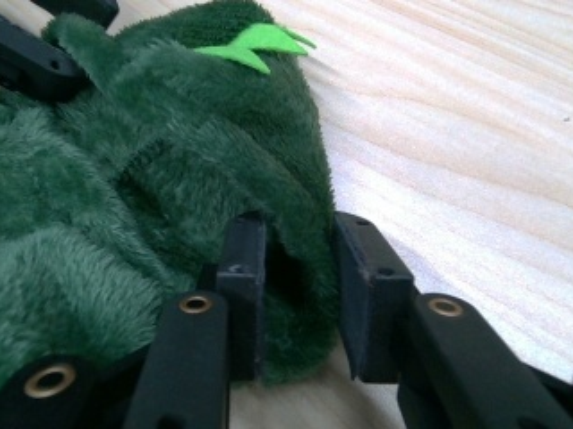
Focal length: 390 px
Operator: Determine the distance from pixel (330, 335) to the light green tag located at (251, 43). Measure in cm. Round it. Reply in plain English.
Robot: My estimate is 7 cm.
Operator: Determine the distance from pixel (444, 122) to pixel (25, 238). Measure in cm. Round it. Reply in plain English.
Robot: My estimate is 13 cm.
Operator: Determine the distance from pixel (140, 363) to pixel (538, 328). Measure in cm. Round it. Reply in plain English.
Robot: My estimate is 10 cm.
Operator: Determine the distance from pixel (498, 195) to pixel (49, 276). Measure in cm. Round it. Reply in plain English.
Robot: My estimate is 12 cm.
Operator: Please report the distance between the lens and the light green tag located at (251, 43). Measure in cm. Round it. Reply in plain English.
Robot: The light green tag located at (251, 43) sits about 9 cm away.
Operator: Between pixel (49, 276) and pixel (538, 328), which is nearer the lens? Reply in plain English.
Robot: Going with pixel (49, 276).
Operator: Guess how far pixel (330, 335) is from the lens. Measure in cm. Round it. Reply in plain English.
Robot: Looks like 9 cm.
